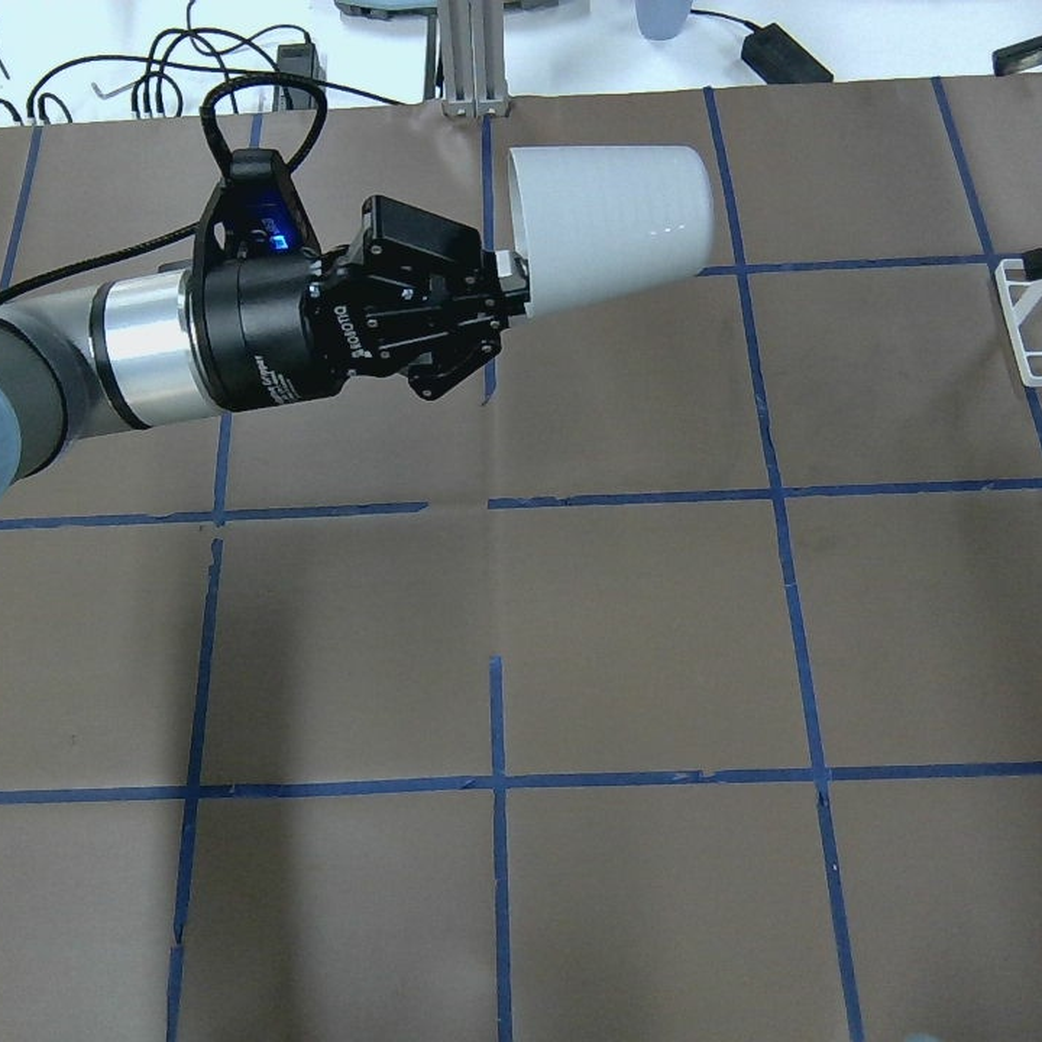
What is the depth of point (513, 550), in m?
0.864
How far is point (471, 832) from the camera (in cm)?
77.0
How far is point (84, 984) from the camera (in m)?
0.741
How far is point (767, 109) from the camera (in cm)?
104.7
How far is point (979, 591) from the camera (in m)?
0.830
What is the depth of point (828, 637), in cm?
82.2
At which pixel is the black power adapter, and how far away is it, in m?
(774, 54), 1.155 m
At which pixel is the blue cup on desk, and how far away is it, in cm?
(659, 19), 117.9 cm
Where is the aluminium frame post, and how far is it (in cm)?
(473, 57), 99.7 cm
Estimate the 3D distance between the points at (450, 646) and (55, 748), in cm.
32.7
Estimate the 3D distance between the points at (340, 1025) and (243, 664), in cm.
28.3
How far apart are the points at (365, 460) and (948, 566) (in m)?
0.503
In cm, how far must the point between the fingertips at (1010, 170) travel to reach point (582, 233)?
19.4
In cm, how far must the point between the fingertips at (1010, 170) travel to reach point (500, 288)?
23.2
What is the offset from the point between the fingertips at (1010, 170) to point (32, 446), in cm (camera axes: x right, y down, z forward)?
-43.1, 12.3, -0.4
